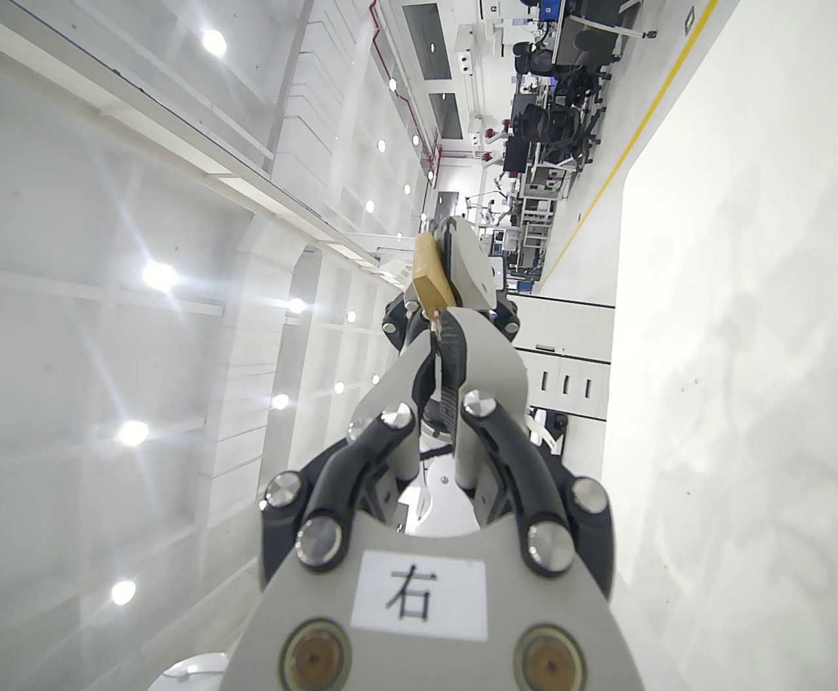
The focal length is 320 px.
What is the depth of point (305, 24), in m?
3.432
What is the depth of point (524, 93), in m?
3.693
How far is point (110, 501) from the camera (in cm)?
244.1
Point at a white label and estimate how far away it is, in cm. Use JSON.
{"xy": [406, 593], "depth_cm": 5.0}
